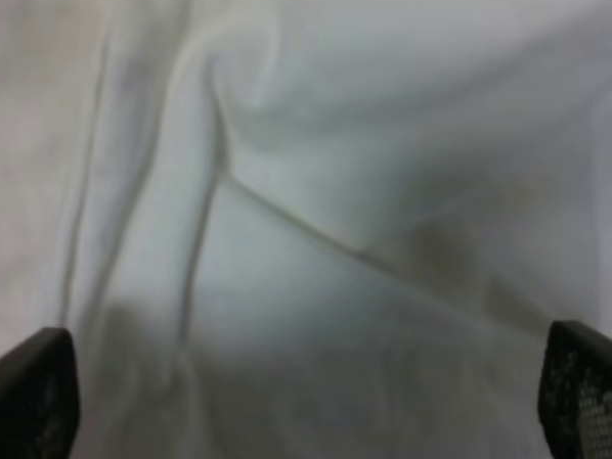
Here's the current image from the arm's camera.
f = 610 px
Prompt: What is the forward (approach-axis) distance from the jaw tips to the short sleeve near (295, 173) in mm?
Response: 55 millimeters

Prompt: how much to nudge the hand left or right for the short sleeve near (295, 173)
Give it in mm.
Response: 1 millimeter to the left

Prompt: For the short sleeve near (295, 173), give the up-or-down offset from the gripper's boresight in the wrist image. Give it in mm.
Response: 23 millimeters up

